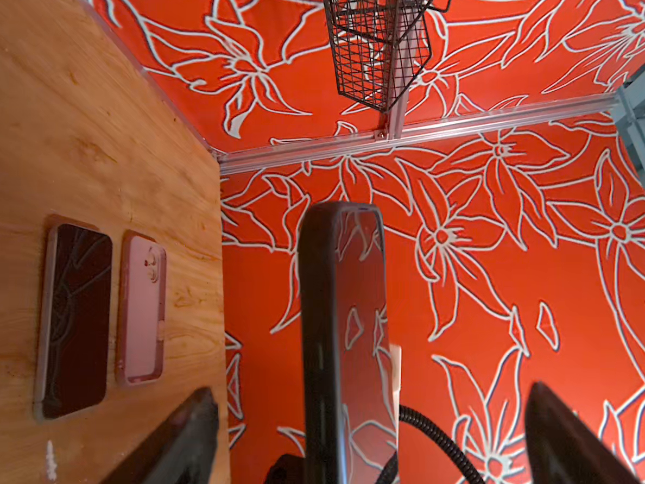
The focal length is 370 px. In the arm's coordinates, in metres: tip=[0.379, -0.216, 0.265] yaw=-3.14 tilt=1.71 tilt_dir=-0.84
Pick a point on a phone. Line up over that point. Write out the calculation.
Phone: pixel (80, 249)
Spot straight below the gripper: (345, 411)
Error right in the image ≈ -0.123 m
Error up in the image ≈ 0.230 m
Image right, in the arm's axes = (cos(yaw), sin(yaw)) = (cos(-3.14), sin(-3.14)) = (-1.000, -0.002)
Image up, in the arm's axes = (-sin(yaw), cos(yaw)) = (0.002, -1.000)
Move = error right × image right + error up × image up = -0.123 × (-1.000, -0.002) + 0.230 × (0.002, -1.000) = (0.123, -0.230) m
Goal = tip + move = (0.379, -0.216) + (0.123, -0.230) = (0.502, -0.446) m
Distance to move = √(0.123² + (-0.230)²) = 0.261 m
Already lined up (within 0.02 m)? 0.261 ≥ 0.02, so no
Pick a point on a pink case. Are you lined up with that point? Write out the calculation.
Pink case: pixel (145, 260)
Spot straight below the gripper: (345, 411)
Error right in the image ≈ -0.126 m
Error up in the image ≈ 0.337 m
Image right, in the arm's axes = (cos(yaw), sin(yaw)) = (cos(-3.14), sin(-3.14)) = (-1.000, -0.002)
Image up, in the arm's axes = (-sin(yaw), cos(yaw)) = (0.002, -1.000)
Move = error right × image right + error up × image up = -0.126 × (-1.000, -0.002) + 0.337 × (0.002, -1.000) = (0.127, -0.337) m
Goal = tip + move = (0.379, -0.216) + (0.127, -0.337) = (0.506, -0.553) m
Distance to move = √(0.127² + (-0.337)²) = 0.360 m
Lined up (within 0.02 m)? 0.360 ≥ 0.02, so no
